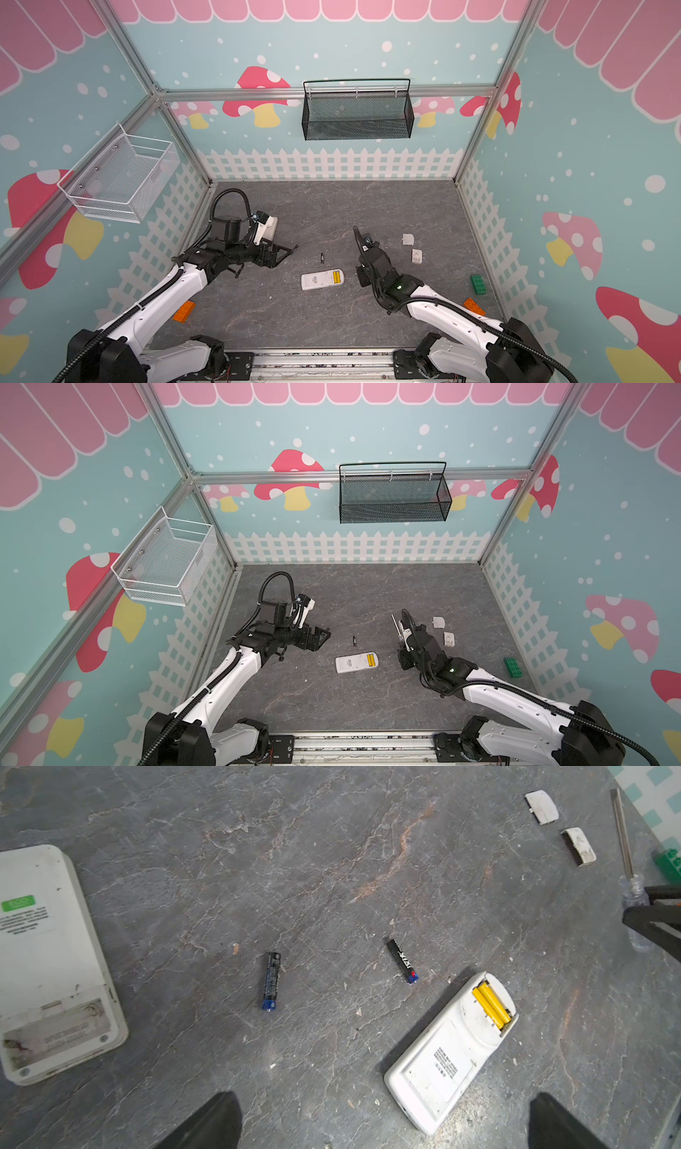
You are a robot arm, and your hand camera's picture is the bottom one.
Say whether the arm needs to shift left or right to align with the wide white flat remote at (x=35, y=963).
left
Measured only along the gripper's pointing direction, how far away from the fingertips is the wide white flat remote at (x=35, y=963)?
roughly 4.0 in
